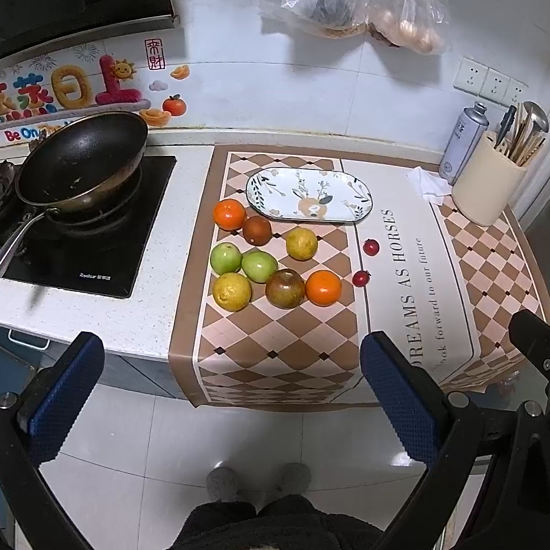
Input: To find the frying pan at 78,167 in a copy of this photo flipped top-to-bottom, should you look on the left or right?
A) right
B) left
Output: B
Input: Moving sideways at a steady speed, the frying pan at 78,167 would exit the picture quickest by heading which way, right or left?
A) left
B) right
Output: A
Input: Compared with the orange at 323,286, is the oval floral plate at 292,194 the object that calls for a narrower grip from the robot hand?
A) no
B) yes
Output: A
